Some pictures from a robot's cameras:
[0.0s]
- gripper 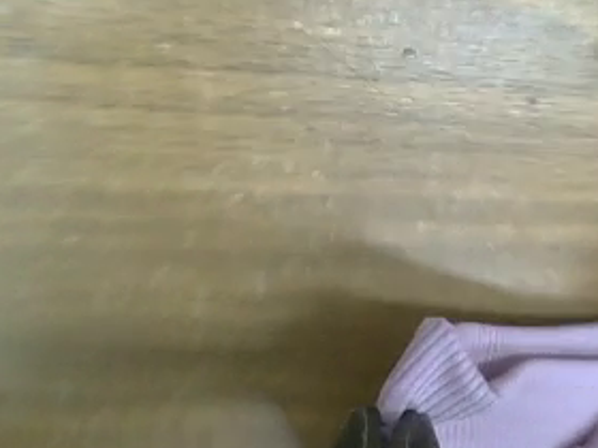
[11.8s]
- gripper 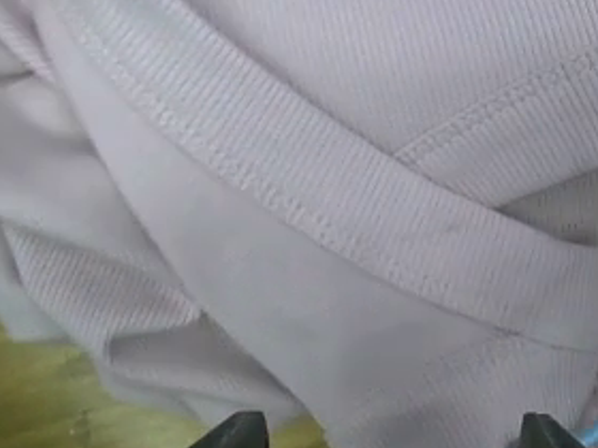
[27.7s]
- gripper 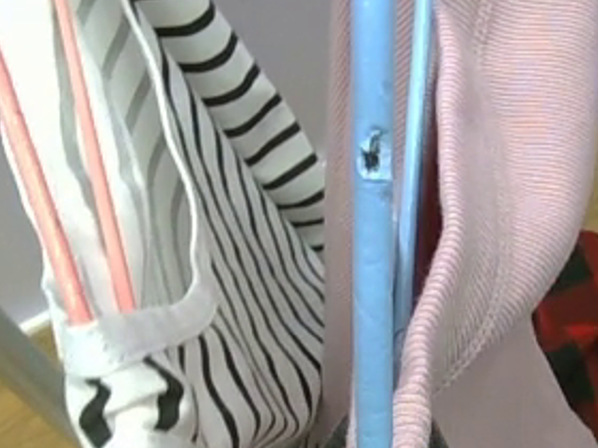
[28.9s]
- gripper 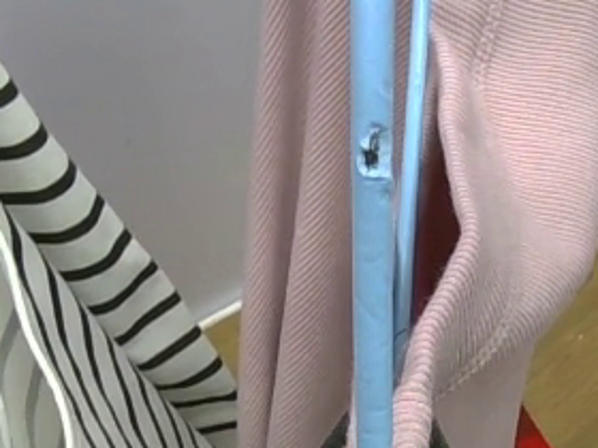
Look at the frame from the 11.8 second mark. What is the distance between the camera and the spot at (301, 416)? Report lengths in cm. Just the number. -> 23.1
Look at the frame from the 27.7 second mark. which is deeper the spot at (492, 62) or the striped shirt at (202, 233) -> striped shirt at (202, 233)
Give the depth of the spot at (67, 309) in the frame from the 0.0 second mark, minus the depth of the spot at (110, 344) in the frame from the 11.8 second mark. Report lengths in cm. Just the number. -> -2.6
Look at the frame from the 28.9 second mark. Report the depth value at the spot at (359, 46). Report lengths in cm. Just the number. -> 9.2
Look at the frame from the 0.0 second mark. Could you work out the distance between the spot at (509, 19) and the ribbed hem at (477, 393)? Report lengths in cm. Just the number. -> 7.7
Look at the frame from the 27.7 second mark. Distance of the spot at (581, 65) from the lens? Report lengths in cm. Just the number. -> 16.8
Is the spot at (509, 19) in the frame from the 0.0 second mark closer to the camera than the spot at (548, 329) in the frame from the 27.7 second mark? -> yes
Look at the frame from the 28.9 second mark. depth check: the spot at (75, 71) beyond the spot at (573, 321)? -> no
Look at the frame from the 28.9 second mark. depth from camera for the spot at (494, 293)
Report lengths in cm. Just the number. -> 14.3
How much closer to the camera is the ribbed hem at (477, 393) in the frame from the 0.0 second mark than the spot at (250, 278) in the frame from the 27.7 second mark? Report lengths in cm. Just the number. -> 17.9
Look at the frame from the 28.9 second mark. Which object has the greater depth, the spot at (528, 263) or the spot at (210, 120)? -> spot at (210, 120)
